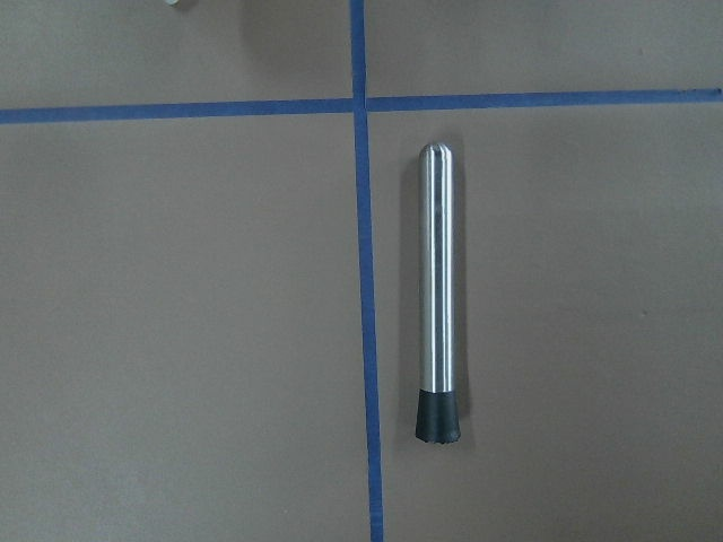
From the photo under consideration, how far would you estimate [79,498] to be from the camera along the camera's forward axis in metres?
0.386

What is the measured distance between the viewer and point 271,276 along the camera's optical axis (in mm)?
381

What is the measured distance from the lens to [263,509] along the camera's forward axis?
0.392m

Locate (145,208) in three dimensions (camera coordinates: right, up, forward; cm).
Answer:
(-15.4, 4.7, 37.3)

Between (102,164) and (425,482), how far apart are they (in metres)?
0.330

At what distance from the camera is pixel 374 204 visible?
0.380 meters

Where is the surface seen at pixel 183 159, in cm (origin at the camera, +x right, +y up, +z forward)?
(-12.6, 8.1, 37.2)

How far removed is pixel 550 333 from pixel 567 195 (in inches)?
4.04

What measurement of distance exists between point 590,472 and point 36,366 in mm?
419

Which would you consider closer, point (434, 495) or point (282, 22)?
point (282, 22)

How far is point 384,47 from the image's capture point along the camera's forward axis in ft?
1.223

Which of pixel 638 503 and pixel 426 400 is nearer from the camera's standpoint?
pixel 426 400

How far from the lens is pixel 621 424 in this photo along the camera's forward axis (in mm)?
400

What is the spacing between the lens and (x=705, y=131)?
0.387 meters

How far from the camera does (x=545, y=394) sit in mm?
396

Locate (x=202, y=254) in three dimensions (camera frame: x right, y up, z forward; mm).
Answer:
(-114, 14, 378)

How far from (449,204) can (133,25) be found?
25.3 cm

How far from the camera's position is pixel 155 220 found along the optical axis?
0.374 m

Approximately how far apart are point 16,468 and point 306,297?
0.247 meters

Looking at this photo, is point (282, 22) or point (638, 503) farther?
point (638, 503)

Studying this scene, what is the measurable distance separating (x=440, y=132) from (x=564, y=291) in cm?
14.9
